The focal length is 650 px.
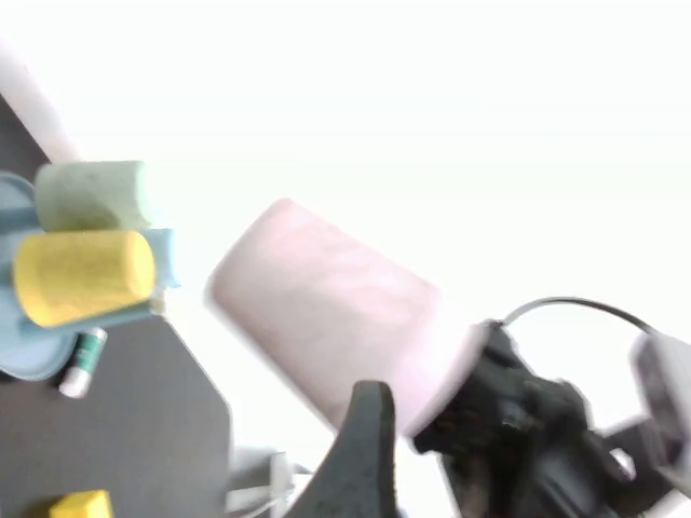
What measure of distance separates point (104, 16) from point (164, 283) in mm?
252

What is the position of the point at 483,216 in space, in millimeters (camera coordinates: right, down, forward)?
(150, -55, 731)

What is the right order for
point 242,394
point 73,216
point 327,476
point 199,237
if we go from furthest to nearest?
point 242,394 > point 199,237 > point 73,216 > point 327,476

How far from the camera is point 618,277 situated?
2.611 ft

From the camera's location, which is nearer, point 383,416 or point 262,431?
point 383,416

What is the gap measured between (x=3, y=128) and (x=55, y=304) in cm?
26.7

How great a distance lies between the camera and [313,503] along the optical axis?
7.6cm

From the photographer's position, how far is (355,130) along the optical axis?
653mm

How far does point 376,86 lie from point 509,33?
0.12 metres

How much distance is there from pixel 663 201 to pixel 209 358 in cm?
68.2

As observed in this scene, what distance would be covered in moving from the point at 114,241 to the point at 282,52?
244mm

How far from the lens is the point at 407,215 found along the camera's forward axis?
0.73m

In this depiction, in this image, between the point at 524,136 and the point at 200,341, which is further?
the point at 200,341

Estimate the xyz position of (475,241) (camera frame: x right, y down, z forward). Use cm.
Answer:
(14.7, -2.8, 75.9)

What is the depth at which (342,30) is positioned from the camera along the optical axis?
57.5 centimetres

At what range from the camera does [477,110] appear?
24.84 inches

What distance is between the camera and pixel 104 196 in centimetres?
49.9

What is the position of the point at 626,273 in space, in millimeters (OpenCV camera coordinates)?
(332, 10, 789)

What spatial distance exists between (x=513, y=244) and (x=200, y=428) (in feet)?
1.92

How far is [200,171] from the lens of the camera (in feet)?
2.29

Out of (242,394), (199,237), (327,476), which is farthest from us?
(242,394)

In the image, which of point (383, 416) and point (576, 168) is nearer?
point (383, 416)

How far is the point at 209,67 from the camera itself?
60.9 cm
